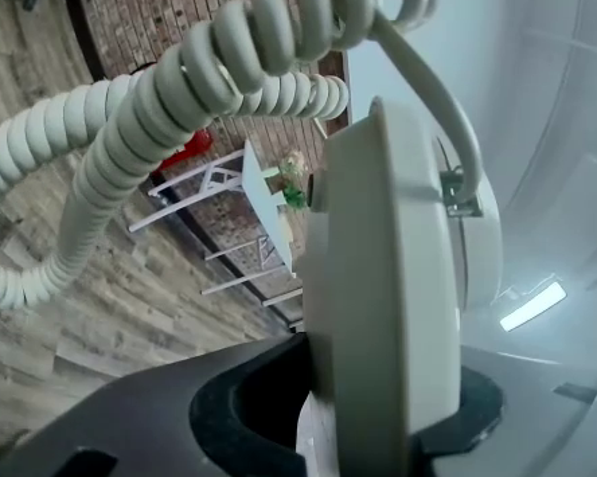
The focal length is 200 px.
The range from the camera to the telephone at pixel (386, 294) is 0.05 m.
The range from the camera to the point at (279, 172) is 1.53 m.
The range from the camera to the point at (299, 176) is 1.58 m.
The range from the camera to the point at (511, 108) is 0.97 m.
The range from the camera to the point at (176, 234) is 1.65 m.
The range from the camera to the point at (344, 285) is 0.06 m.
The point at (367, 229) has a depth from the camera of 0.06 m.
